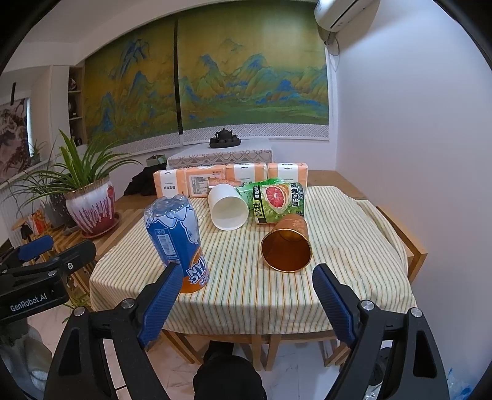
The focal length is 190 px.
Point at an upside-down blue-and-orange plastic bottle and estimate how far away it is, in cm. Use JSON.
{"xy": [178, 240], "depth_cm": 20.4}
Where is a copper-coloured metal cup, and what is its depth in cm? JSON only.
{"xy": [285, 246], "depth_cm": 32.0}
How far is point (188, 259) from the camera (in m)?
0.223
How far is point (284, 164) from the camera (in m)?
0.506
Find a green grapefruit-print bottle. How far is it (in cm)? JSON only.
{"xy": [276, 200], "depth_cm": 34.7}
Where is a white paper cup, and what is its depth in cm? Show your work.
Position in the image: (227, 209)
Edges: (209, 210), (246, 202)
Size in the image = sqrt((246 - 209)**2 + (210 - 202)**2) = 38 px
Real size ~ 7.1 cm
Distance = focal length * real size / size in the image = 190 * 7.1 / 38 = 35.5 cm
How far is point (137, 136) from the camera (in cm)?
173.3
